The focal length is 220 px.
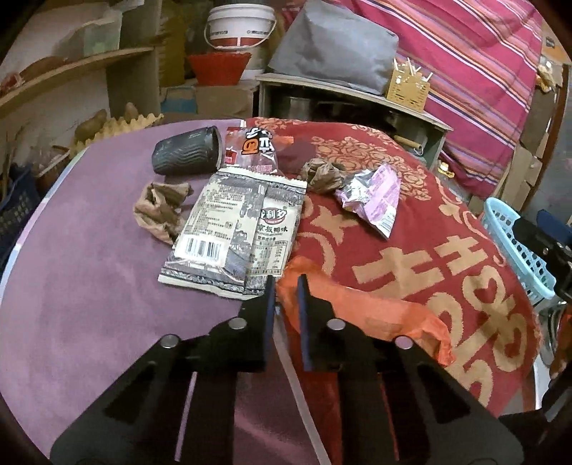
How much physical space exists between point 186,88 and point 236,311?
749 mm

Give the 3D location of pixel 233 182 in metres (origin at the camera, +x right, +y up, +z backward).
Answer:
(-0.047, 0.041, -0.194)

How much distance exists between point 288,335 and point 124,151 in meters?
0.384

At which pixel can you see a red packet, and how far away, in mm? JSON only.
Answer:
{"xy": [250, 146], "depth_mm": 209}

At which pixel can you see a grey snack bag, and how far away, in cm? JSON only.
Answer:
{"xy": [235, 229], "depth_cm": 16.5}

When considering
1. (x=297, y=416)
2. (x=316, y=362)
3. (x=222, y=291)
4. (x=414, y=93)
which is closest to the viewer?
(x=316, y=362)

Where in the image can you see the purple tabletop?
(89, 286)

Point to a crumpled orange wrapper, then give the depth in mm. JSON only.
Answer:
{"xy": [361, 315], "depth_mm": 124}

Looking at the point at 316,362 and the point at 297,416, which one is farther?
the point at 297,416

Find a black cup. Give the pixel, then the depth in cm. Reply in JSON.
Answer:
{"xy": [186, 152], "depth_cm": 22.1}

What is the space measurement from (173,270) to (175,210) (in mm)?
72

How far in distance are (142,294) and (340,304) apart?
0.468 ft

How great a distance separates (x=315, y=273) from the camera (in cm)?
14.6

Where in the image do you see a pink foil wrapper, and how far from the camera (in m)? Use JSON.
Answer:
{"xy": [374, 195], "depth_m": 0.208}

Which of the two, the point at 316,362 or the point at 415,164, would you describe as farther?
the point at 415,164

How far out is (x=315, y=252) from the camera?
186 millimetres

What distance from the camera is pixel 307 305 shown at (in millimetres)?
91

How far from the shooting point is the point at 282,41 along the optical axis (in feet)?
2.272

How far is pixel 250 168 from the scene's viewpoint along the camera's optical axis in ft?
0.689

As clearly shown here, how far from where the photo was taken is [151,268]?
15.4cm

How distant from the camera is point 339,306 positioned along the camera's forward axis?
0.420 feet

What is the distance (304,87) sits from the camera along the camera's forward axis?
75.8 cm

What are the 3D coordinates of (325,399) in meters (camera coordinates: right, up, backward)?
(0.024, -0.103, -0.102)
